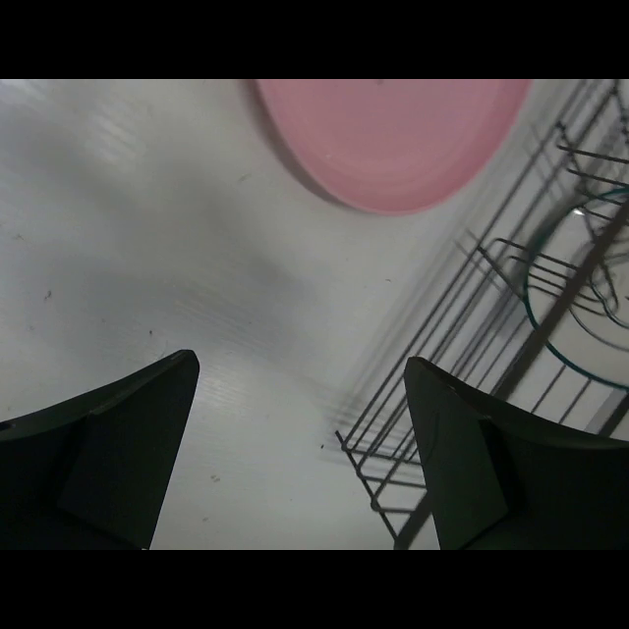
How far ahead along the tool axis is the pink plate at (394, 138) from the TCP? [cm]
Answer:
roughly 15.7 cm
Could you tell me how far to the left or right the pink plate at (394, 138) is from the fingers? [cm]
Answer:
5.5 cm to the right
